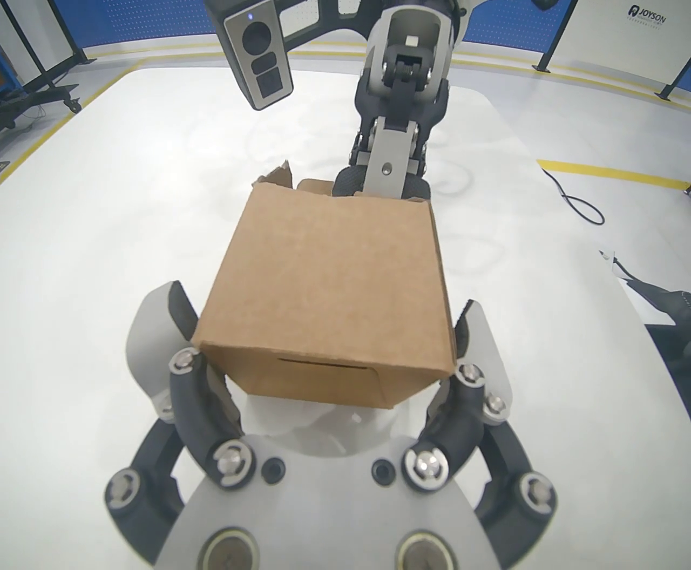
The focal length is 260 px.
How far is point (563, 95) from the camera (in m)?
1.896
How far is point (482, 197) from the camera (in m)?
0.253
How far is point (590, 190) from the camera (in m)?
1.232
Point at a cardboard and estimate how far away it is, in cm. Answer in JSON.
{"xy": [327, 303], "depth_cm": 8.6}
